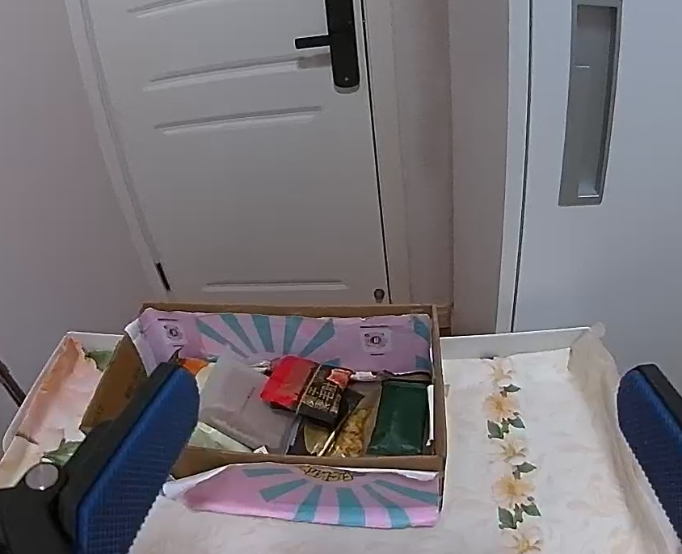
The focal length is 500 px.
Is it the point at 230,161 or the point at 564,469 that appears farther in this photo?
the point at 230,161

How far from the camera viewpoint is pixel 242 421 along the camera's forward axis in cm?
42.9

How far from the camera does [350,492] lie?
1.211ft

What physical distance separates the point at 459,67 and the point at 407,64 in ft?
1.184

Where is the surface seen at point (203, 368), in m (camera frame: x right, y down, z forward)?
(-0.146, 0.098, 0.505)

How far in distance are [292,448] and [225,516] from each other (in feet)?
0.310

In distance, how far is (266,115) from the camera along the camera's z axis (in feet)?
4.041

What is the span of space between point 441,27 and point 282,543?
108.1 cm

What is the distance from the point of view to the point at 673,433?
7.0cm

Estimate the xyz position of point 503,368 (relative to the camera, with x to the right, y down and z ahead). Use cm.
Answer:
(17.2, 10.1, 50.7)

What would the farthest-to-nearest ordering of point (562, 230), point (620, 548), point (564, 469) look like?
point (562, 230), point (564, 469), point (620, 548)

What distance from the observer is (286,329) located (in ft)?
1.632

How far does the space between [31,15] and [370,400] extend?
47.47 inches

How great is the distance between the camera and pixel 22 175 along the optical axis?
1014 mm

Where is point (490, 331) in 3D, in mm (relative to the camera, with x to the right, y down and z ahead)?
(188, 72, 611)

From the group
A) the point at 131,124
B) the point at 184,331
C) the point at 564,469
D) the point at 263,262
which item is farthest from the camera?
the point at 263,262

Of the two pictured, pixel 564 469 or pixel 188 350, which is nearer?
pixel 564 469

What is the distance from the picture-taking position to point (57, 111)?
3.659 ft

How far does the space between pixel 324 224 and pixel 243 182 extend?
260 millimetres

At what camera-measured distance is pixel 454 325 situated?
149.0 centimetres

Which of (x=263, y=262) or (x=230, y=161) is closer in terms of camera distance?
(x=230, y=161)

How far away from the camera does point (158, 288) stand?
1.635m

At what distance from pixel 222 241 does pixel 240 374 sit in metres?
1.092
